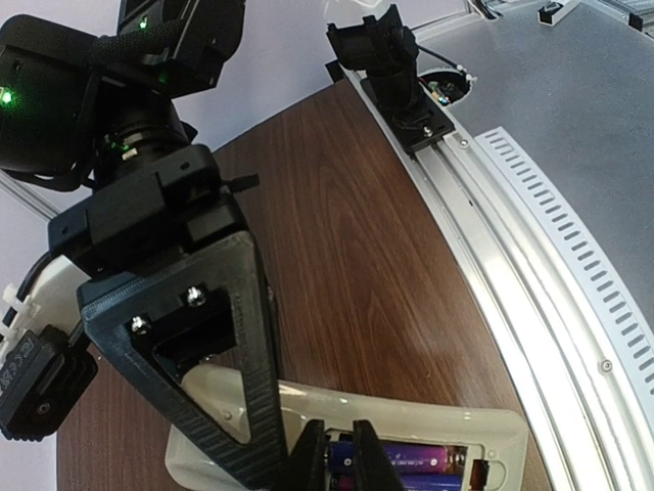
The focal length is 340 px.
What's nearer the camera in this picture, the spot at (104, 436) or the ribbed aluminium rail at (511, 285)?
The ribbed aluminium rail at (511, 285)
What's the depth of the spot at (235, 265) in this frame, in centimetres?
Roughly 10.1 centimeters
If you measured from the camera, would the spot at (520, 197) or the spot at (363, 222) be closer?
The spot at (520, 197)
Give me the direct distance from the ribbed aluminium rail at (511, 285) to the dark brown wood-grain bench at (347, 246). Answer in centimetres.
Roughly 17.1 centimeters
Is the spot at (626, 238) in front of the dark brown wood-grain bench at (347, 246), as seen from the camera? Yes or no?
Yes
How far away does the spot at (291, 359) sit from the point where this was shot, in centimetres?
Roughly 32.4 centimeters
